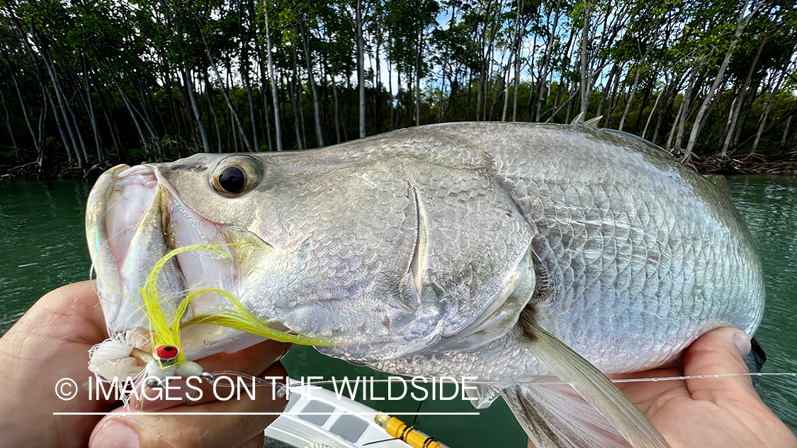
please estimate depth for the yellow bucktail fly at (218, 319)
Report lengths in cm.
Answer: 18.1 centimetres
